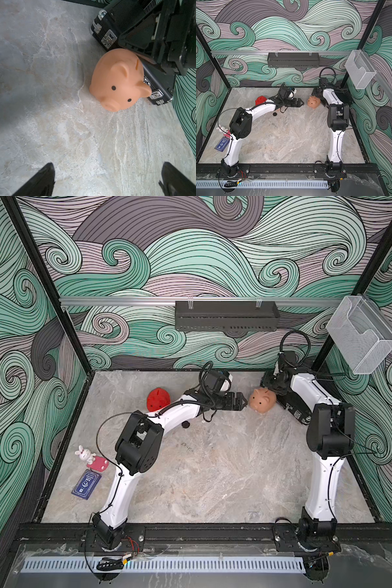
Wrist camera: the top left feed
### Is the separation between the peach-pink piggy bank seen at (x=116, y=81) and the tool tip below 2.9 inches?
Nope.

